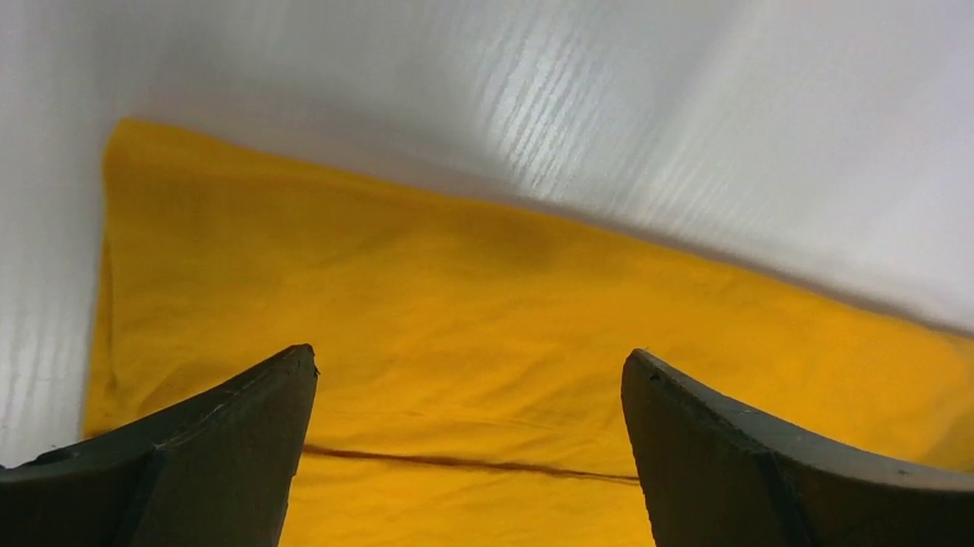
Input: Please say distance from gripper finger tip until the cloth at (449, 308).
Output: 1.7 in
